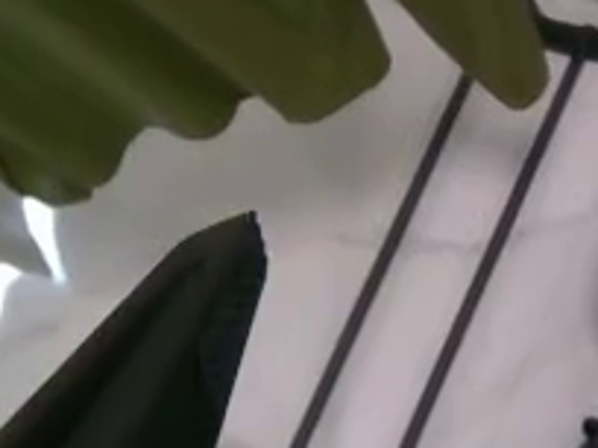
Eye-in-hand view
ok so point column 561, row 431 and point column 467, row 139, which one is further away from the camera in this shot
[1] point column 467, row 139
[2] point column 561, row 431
[1] point column 467, row 139

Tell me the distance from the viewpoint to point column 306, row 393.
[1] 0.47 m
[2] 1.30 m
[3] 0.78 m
[2] 1.30 m

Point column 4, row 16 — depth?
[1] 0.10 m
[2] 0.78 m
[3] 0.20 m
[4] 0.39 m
[2] 0.78 m

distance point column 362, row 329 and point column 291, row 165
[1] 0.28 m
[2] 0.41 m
[1] 0.28 m

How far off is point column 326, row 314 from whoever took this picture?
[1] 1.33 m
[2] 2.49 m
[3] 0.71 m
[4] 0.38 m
[1] 1.33 m

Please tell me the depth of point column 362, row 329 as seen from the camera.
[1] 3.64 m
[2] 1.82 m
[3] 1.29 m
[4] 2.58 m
[3] 1.29 m

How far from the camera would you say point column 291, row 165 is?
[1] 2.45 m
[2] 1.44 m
[2] 1.44 m

